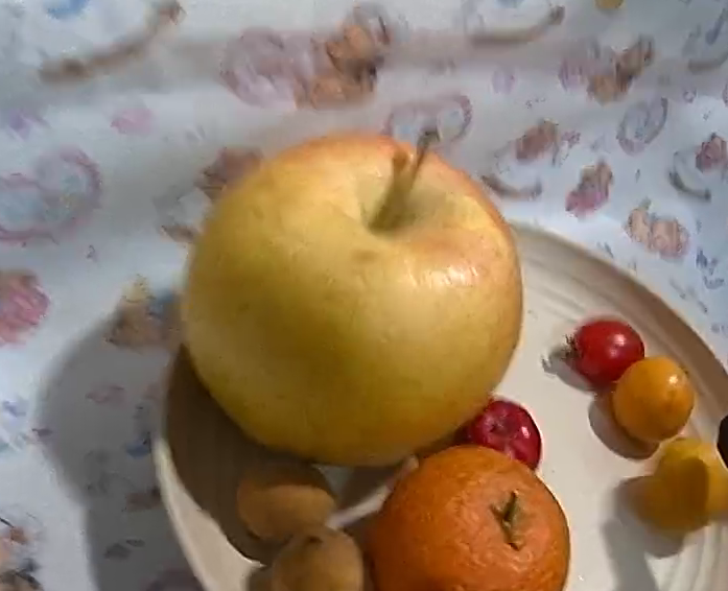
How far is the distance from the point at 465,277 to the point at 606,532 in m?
0.10

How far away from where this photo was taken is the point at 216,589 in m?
0.12

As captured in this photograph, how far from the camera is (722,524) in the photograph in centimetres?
17.8

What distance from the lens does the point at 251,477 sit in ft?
0.50

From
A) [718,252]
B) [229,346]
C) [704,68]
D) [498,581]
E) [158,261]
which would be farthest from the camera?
[718,252]

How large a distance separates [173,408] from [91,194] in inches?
2.68

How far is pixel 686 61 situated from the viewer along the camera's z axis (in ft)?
0.85

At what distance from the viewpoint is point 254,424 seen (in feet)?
0.50

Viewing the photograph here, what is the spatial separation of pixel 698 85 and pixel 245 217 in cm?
25.3

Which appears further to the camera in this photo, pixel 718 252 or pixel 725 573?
pixel 718 252

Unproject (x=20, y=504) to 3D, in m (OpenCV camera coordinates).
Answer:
(-0.098, 0.058, 0.157)

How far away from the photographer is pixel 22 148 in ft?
0.49

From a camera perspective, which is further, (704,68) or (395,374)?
(704,68)

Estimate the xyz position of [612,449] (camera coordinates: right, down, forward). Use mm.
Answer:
(86, 47, 201)

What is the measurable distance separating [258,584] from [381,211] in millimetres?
95

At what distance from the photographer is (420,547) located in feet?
0.42

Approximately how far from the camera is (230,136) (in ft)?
0.61

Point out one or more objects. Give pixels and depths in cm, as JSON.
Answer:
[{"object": "blurred yellow fruit", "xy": [683, 483], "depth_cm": 17.4}, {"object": "big yellow apple", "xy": [349, 301], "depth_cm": 13.4}, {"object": "mandarin", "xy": [469, 546], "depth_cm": 12.6}]
